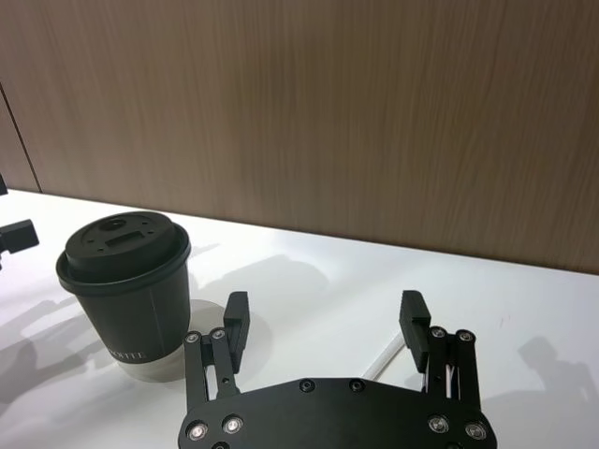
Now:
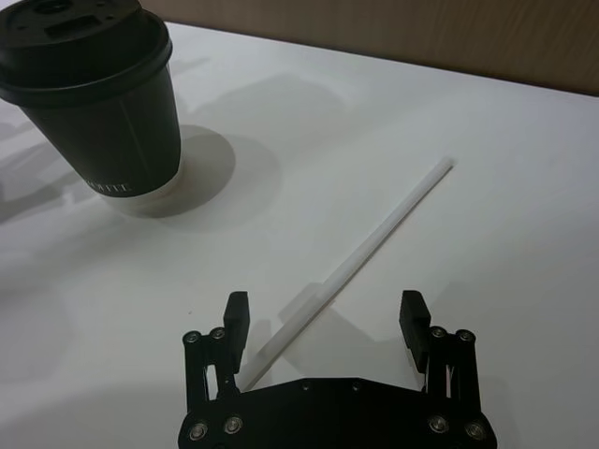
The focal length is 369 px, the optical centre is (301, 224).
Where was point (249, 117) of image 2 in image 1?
[248, 291]
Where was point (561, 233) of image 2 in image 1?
[518, 388]
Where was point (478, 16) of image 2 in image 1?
[425, 210]
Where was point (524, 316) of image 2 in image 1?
out of view
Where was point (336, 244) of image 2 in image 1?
hidden
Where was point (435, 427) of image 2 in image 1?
on the gripper
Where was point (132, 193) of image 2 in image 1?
[146, 359]
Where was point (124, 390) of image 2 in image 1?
out of view
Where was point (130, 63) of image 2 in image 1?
[160, 263]
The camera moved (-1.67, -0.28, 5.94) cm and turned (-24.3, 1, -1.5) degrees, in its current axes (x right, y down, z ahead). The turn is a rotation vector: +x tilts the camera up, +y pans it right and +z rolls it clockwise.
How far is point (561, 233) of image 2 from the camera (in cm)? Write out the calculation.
Match in image 1: (518, 388)
Lens distortion: small
Without the rotation = (518, 388) rotated by (24.3, -1, 1.5) degrees = (489, 226)
Shift in x = 489 - 561 = -72 px
Pixels from centre = 489 - 301 = 188 px
Depth = (focal length * move right - pixels from centre * move ahead) / shift = (369 * (-1.67) - 188 * 5.94) / (-72) = (-616.23 - 1116.72) / (-72) = -1732.95 / (-72) = 24.1 cm
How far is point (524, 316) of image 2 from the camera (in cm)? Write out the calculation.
Match in image 1: out of view, so can't triangulate
Estimated depth: about 20.3 cm
